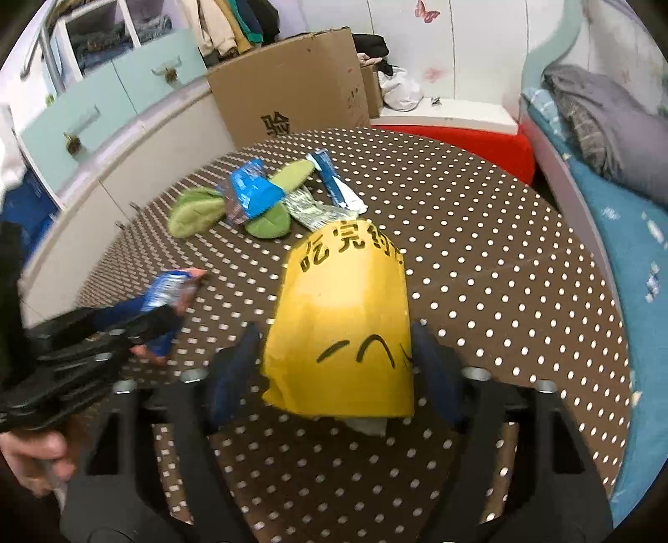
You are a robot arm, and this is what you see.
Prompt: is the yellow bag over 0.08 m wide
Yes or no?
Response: No

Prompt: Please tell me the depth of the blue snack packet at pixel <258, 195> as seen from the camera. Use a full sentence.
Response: The estimated depth of the blue snack packet at pixel <258, 195> from the camera is 0.189 m.

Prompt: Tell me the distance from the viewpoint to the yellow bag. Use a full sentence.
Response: The distance between the lens and the yellow bag is 0.084 m.

